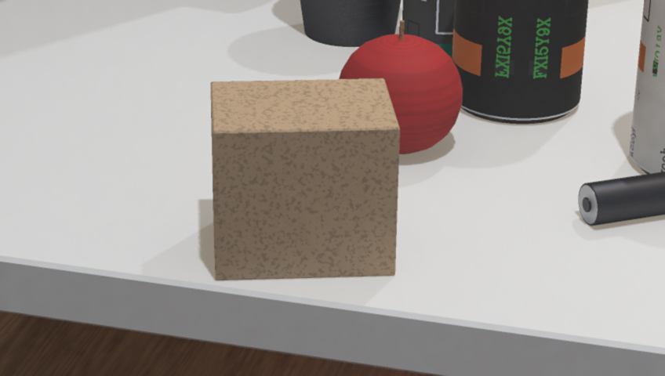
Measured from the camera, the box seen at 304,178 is 703 mm away.
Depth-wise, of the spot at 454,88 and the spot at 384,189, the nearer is the spot at 384,189.
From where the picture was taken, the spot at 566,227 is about 775 mm away.
